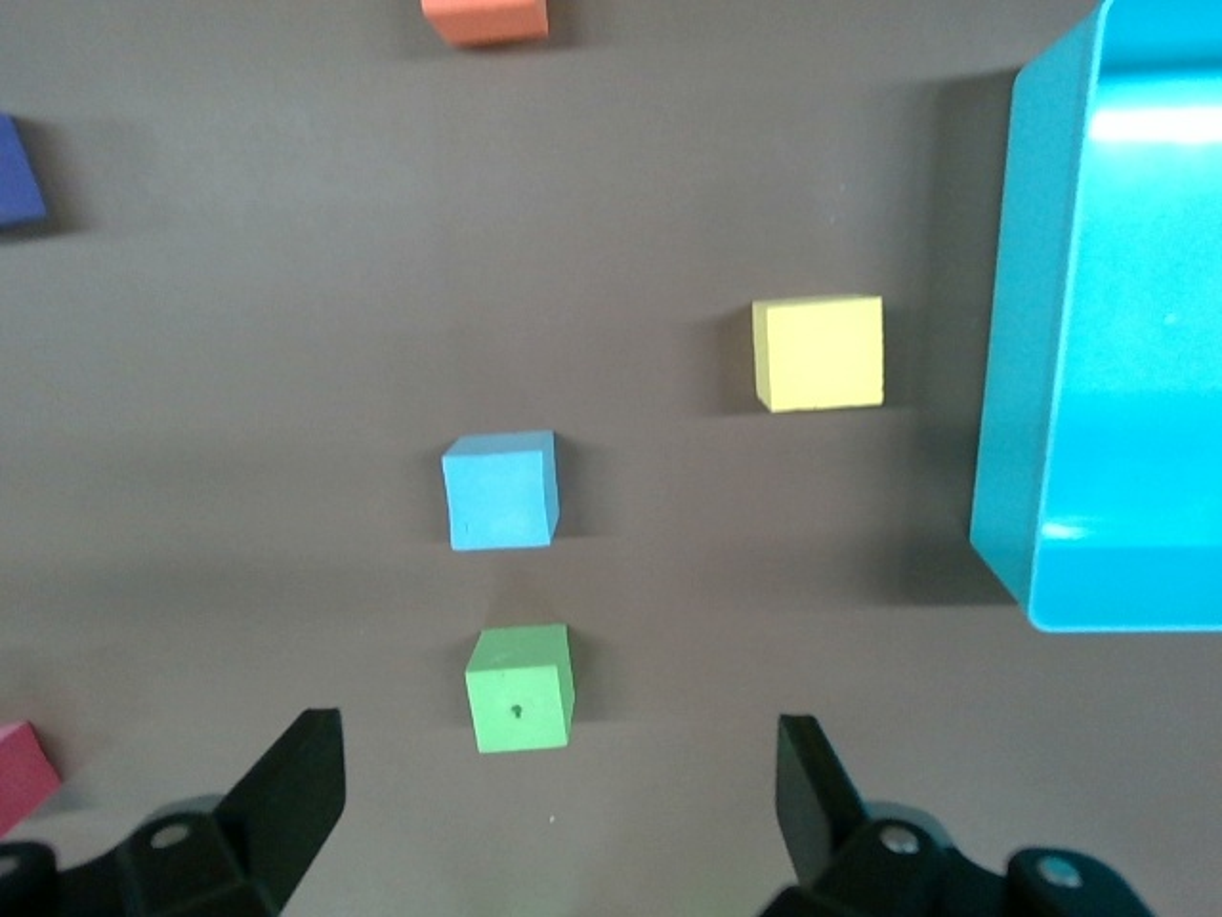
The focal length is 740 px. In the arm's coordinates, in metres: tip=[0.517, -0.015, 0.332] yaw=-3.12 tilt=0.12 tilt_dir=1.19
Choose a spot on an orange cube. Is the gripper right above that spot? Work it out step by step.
Orange cube: at (478, 29)
Where the gripper would land: (617, 436)
Offset right in the image ≈ -0.074 m
Offset up in the image ≈ 0.241 m
Image right, in the arm's axes = (cos(yaw), sin(yaw)) = (cos(-3.12), sin(-3.12)) = (-1.000, -0.022)
Image up, in the arm's axes = (-sin(yaw), cos(yaw)) = (0.022, -1.000)
Move = offset right × image right + offset up × image up = -0.074 × (-1.000, -0.022) + 0.241 × (0.022, -1.000) = (0.079, -0.239) m
New position = tip + move = (0.517, -0.015) + (0.079, -0.239) = (0.596, -0.254) m
Distance to move = √(0.079² + (-0.239)²) = 0.252 m
Lined up (within 0.02 m)? 0.252 ≥ 0.02, so no
